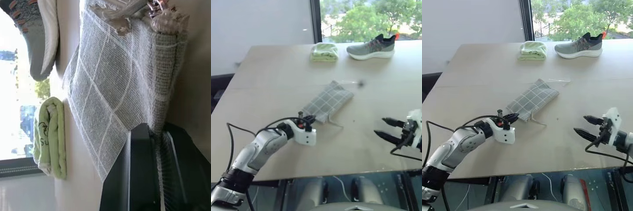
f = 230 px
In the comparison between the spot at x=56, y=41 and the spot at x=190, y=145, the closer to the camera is the spot at x=190, y=145.
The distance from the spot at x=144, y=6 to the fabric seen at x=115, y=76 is 5.3 cm.
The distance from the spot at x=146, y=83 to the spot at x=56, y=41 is 36.9 cm.
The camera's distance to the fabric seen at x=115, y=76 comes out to 14.0 cm.
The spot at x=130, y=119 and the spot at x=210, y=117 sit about 4.8 cm from each other.
